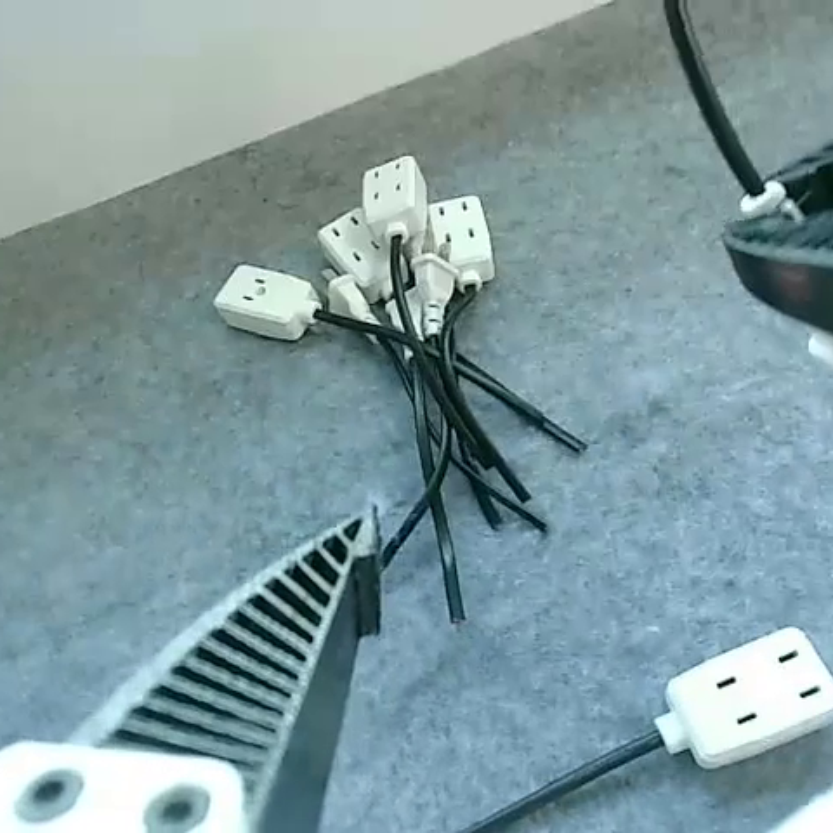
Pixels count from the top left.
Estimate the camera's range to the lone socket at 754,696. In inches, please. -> It's roughly 10 inches from the lens.
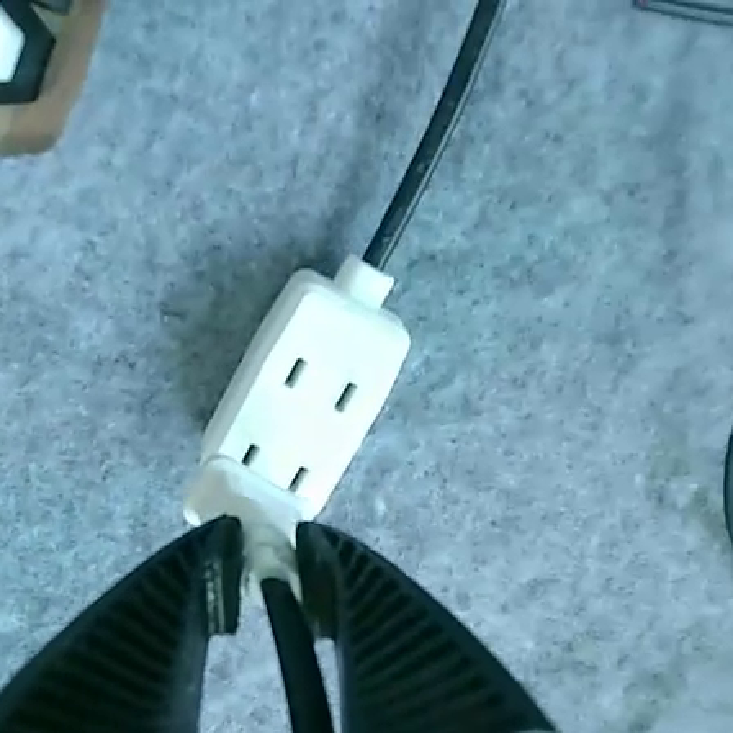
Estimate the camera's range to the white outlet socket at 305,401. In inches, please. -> It's roughly 6 inches from the lens.
